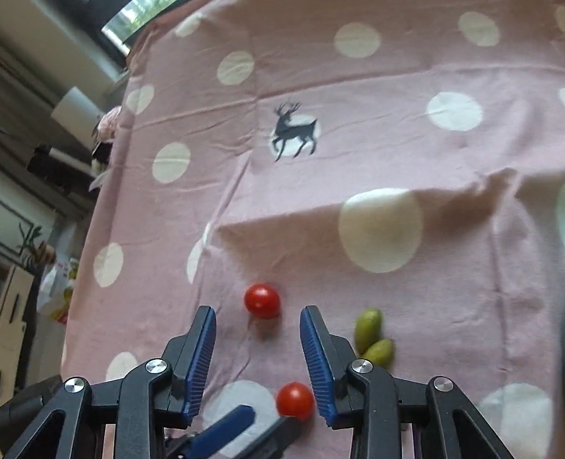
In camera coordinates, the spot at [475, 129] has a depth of 22.5 centimetres.
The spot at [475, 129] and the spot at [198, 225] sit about 33.8 centimetres from each other.
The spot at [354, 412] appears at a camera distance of 6.6 centimetres.
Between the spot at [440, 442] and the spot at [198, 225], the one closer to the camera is the spot at [440, 442].
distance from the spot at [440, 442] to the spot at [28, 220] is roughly 251.5 centimetres
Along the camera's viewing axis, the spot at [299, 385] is 17.4 centimetres out.
